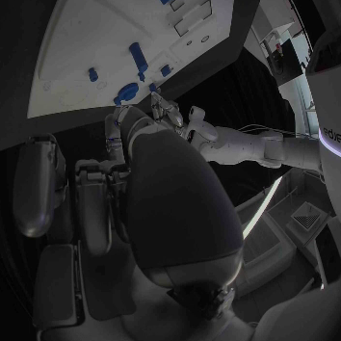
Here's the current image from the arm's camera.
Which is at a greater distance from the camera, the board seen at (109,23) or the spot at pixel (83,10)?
board seen at (109,23)
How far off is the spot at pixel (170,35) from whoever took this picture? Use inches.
7.3
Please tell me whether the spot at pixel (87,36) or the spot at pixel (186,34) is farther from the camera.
spot at pixel (186,34)
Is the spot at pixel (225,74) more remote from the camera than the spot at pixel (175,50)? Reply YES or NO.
YES
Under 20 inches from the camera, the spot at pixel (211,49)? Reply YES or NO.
YES
